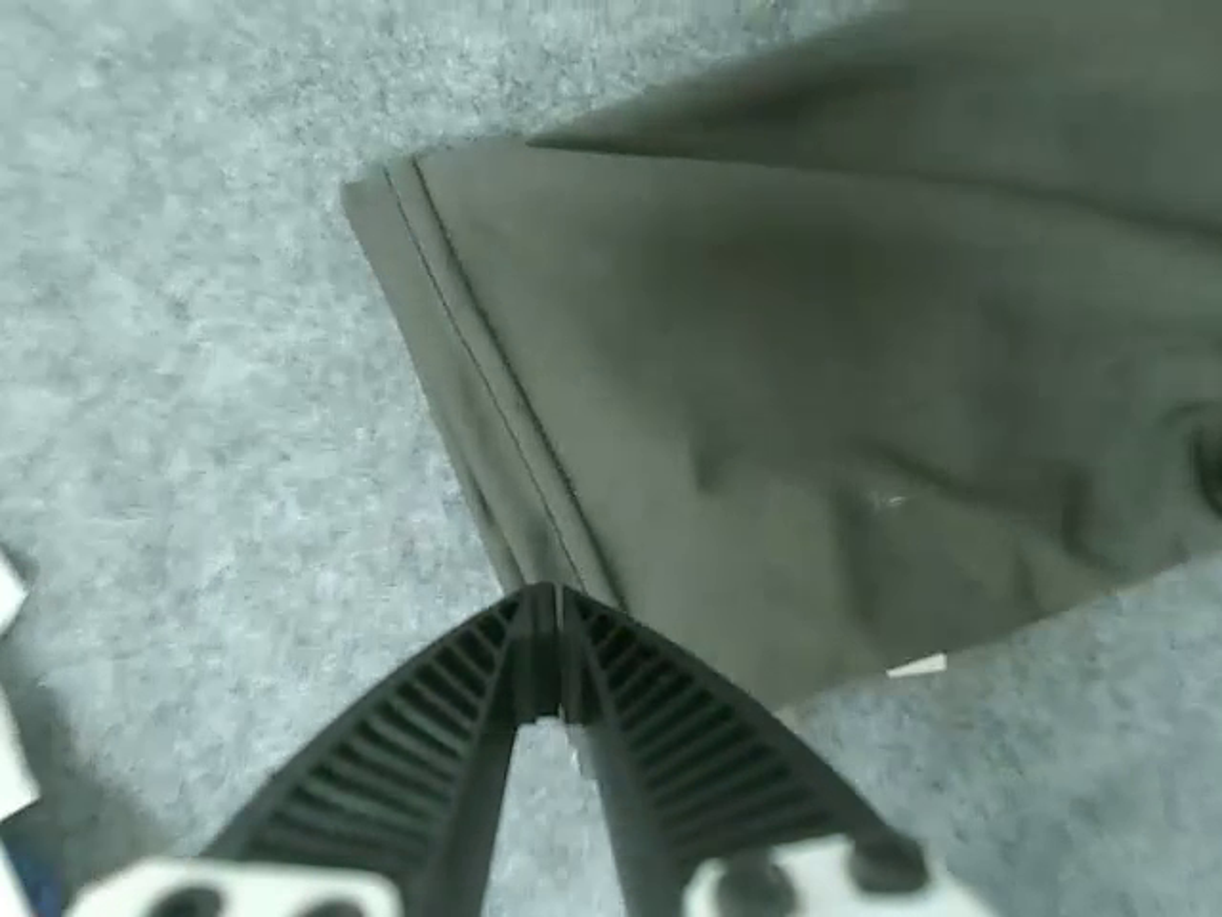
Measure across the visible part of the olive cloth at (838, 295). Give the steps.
True span ≈ 14.7 cm
Endpoints: (767, 57), (945, 649)
Span in pixels = √((945 - 767)² + (649 - 57)²) = 618 px
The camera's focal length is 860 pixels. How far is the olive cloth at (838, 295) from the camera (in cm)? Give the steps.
Depth = focal length · true span / span in pixels = 860 · 14.7 / 618 = 20.5 cm
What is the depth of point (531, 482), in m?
0.22
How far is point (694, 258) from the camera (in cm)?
20.7
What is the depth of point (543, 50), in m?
0.21
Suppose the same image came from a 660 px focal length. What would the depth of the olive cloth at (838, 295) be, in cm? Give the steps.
Depth = focal length · true span / span in pixels = 660 · 14.7 / 618 = 15.7 cm
